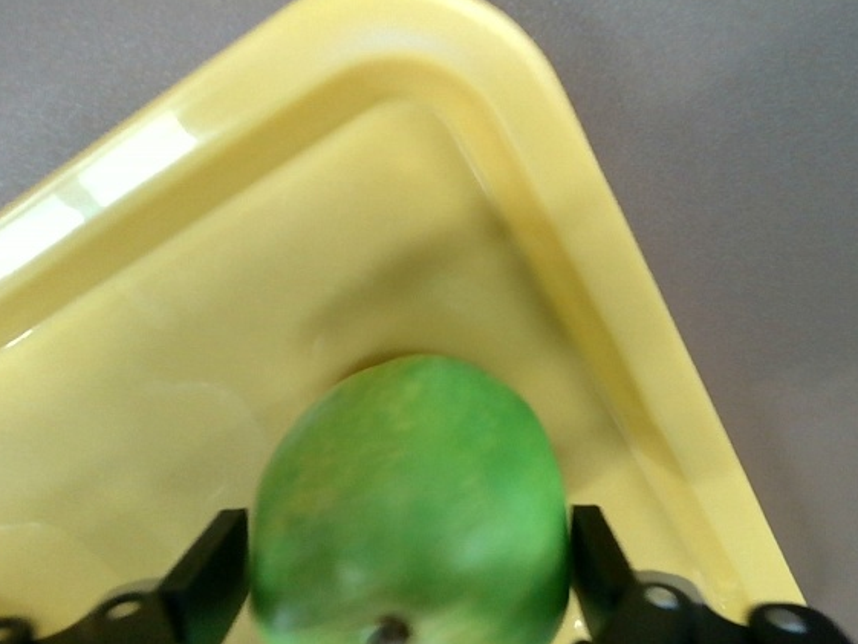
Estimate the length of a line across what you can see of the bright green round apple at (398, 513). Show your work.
True size ≈ 7.2 cm
Opposite edges: (253, 513), (565, 513)
Size in pixels = 565 - 253 = 312 px
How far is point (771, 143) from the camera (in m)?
0.147
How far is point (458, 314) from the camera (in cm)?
16.5
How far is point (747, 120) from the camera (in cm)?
14.5
